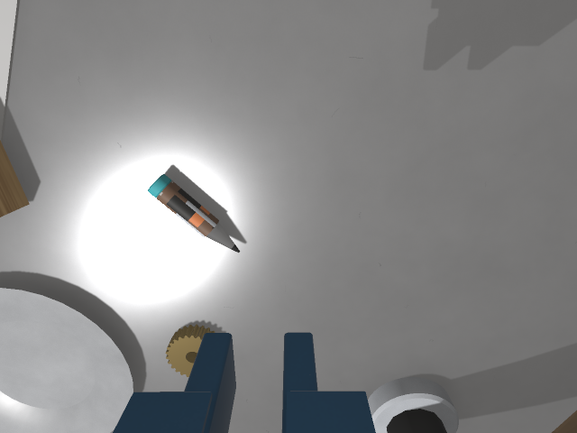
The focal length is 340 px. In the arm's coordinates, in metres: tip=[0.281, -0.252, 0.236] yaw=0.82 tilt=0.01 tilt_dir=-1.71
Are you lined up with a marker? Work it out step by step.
Marker: pixel (190, 211)
Spot straight below the gripper: (280, 193)
Offset right in the image ≈ -0.068 m
Offset up in the image ≈ -0.009 m
Image right, in the arm's axes = (cos(yaw), sin(yaw)) = (cos(0.82), sin(0.82)) = (0.682, 0.731)
Image up, in the arm's axes = (-sin(yaw), cos(yaw)) = (-0.731, 0.682)
Move = offset right × image right + offset up × image up = -0.068 × (0.682, 0.731) + (-0.009) × (-0.731, 0.682) = (-0.040, -0.056) m
New position = tip + move = (0.281, -0.252) + (-0.040, -0.056) = (0.241, -0.308) m
Length of the move = √((-0.040)² + (-0.056)²) = 0.069 m
Lined up (within 0.02 m)? 0.069 ≥ 0.02, so no
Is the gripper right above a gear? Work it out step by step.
Gear: pixel (184, 347)
Spot straight below the gripper: (280, 193)
Offset right in the image ≈ -0.091 m
Offset up in the image ≈ -0.144 m
Image right, in the arm's axes = (cos(yaw), sin(yaw)) = (cos(0.82), sin(0.82)) = (0.682, 0.731)
Image up, in the arm's axes = (-sin(yaw), cos(yaw)) = (-0.731, 0.682)
Move = offset right × image right + offset up × image up = -0.091 × (0.682, 0.731) + (-0.144) × (-0.731, 0.682) = (0.043, -0.165) m
New position = tip + move = (0.281, -0.252) + (0.043, -0.165) = (0.324, -0.417) m
Length of the move = √(0.043² + (-0.165)²) = 0.171 m
Lined up (within 0.02 m)? 0.171 ≥ 0.02, so no
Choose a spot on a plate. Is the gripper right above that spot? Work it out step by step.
Plate: pixel (57, 369)
Spot straight below the gripper: (280, 193)
Offset right in the image ≈ -0.226 m
Offset up in the image ≈ -0.179 m
Image right, in the arm's axes = (cos(yaw), sin(yaw)) = (cos(0.82), sin(0.82)) = (0.682, 0.731)
Image up, in the arm's axes = (-sin(yaw), cos(yaw)) = (-0.731, 0.682)
Move = offset right × image right + offset up × image up = -0.226 × (0.682, 0.731) + (-0.179) × (-0.731, 0.682) = (-0.023, -0.287) m
New position = tip + move = (0.281, -0.252) + (-0.023, -0.287) = (0.258, -0.539) m
Length of the move = √((-0.023)² + (-0.287)²) = 0.288 m
Lined up (within 0.02 m)? 0.288 ≥ 0.02, so no
